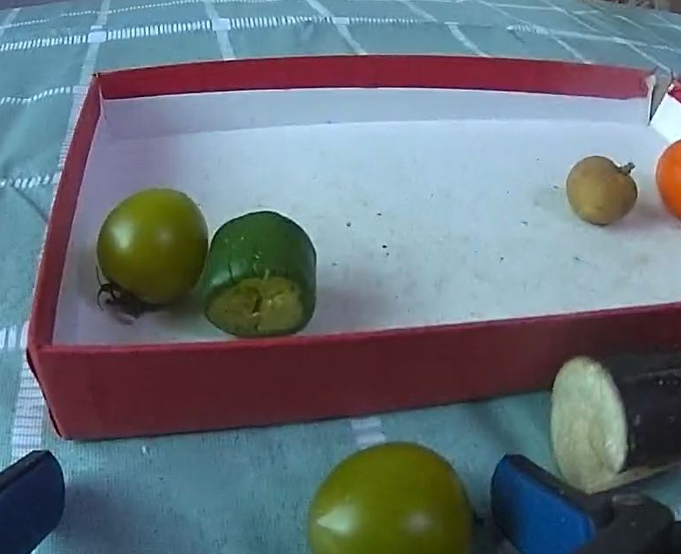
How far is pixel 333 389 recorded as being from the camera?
6.25 inches

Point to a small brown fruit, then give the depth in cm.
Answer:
(601, 190), 25.1 cm

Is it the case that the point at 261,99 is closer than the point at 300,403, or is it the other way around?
the point at 300,403

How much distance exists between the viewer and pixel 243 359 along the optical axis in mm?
145

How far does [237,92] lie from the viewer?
0.970ft

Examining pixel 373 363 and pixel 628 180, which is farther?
pixel 628 180

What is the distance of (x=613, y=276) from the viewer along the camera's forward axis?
233mm

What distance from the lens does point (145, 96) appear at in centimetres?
28.5

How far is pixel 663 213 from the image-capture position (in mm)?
277

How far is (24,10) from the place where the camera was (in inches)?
20.47

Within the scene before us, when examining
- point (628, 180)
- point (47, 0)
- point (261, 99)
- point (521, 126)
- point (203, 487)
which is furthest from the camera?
point (47, 0)

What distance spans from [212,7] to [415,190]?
333mm

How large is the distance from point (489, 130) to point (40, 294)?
0.242 m

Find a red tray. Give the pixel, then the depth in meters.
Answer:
(299, 384), 0.155 meters

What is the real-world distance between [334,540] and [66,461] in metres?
0.075

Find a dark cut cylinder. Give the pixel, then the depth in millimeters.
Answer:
[630, 419], 139 millimeters

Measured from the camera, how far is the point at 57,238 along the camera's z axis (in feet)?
0.589

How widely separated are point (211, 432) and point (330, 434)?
3.1 cm

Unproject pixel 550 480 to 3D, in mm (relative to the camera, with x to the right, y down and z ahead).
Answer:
(42, 40, 120)

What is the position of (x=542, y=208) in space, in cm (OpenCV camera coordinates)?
(8.6, -2.9, 26.7)

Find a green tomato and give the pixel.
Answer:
(152, 246)
